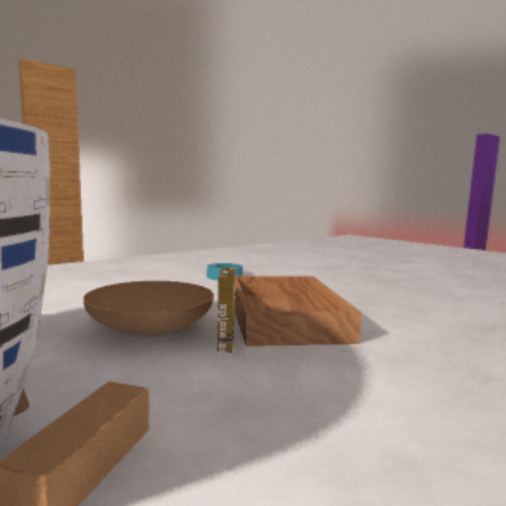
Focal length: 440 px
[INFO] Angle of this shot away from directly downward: 81°
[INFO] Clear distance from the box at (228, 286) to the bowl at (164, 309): 0.5 inches
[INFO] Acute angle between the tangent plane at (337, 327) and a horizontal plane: 90°
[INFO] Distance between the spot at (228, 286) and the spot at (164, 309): 5.7 inches
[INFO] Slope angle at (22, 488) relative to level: 90°
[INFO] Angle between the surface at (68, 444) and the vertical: 89°
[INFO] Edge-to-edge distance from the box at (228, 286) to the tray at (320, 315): 0.3 inches
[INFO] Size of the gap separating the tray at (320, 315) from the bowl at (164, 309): 1.1 inches
